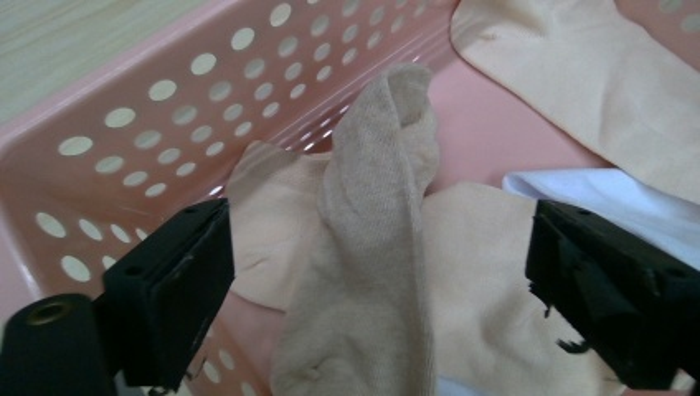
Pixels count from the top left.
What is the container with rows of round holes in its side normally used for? Holding laundry or household items
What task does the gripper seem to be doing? It seems to be picking up or putting down a sock-like item in a basket of fabric pieces.
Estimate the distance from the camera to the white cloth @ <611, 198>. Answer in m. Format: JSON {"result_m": 0.165}
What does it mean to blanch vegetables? Boil briefly, then cool in ice water
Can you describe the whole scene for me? A pink plastic basket with perforated sides holds several soft fabric items, mostly beige and cream, with some white cloth too. A darker grey-beige knit piece that looks like a sock stands out in the middle. Two black gripper fingers reach in from the lower left and right, and a pale surface shows at the upper left.
